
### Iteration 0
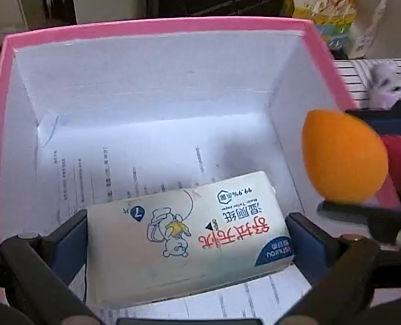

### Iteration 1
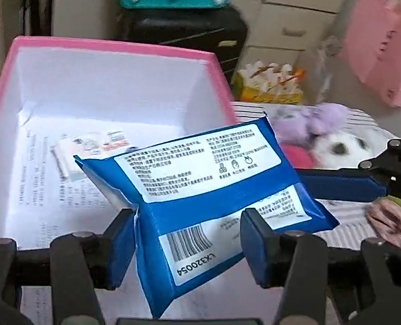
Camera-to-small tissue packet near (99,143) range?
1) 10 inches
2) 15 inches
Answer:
2
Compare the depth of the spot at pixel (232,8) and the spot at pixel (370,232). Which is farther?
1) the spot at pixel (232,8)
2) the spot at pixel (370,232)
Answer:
1
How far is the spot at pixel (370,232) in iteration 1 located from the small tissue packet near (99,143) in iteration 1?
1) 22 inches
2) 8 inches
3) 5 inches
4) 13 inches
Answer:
4
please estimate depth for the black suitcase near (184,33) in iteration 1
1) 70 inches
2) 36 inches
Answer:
2
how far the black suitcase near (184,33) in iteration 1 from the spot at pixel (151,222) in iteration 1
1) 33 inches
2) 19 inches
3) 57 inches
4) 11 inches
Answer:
1
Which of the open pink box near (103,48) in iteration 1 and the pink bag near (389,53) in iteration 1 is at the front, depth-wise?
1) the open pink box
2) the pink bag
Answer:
1
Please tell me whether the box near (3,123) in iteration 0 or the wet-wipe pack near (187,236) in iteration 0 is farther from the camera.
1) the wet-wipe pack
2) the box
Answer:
2
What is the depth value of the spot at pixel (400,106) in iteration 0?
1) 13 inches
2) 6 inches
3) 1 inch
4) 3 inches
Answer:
2
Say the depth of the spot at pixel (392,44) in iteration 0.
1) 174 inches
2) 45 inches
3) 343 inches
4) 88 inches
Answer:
2
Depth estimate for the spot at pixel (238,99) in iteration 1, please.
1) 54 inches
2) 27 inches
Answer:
1
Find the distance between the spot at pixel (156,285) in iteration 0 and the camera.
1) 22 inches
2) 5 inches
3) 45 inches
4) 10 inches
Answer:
2
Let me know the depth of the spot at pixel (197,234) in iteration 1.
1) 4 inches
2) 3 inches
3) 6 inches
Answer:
3
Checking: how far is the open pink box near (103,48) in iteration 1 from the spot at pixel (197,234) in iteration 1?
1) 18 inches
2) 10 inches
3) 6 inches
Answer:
2
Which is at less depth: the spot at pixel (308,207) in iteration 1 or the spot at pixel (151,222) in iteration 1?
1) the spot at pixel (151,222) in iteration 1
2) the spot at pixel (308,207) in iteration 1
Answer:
1
